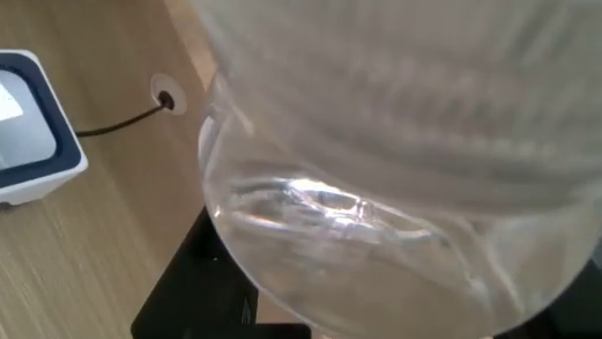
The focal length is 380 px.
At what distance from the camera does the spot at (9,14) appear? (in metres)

0.347 metres

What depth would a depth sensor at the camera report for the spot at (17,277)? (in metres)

0.285 metres

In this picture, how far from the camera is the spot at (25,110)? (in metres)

0.261 metres

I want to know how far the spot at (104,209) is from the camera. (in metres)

0.361 metres

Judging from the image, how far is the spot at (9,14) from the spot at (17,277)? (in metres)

0.230 metres

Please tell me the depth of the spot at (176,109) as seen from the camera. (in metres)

0.497 metres

